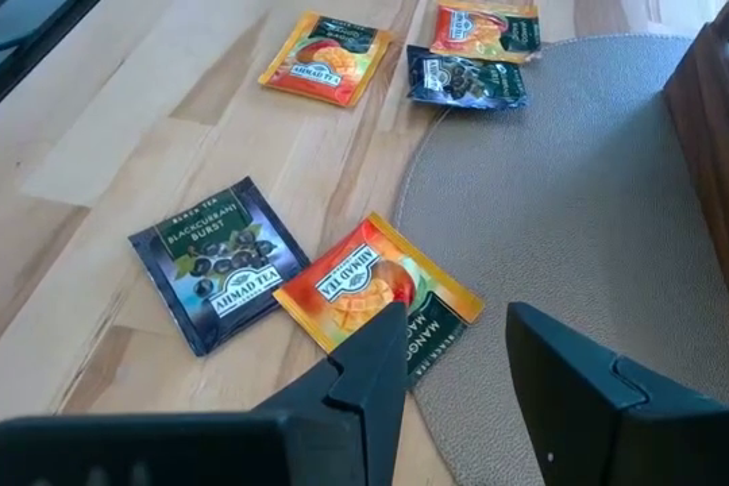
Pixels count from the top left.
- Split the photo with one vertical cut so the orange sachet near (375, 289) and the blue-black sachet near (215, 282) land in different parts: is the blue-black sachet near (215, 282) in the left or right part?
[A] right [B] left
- [B] left
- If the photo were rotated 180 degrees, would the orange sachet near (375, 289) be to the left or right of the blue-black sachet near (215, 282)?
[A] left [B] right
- [A] left
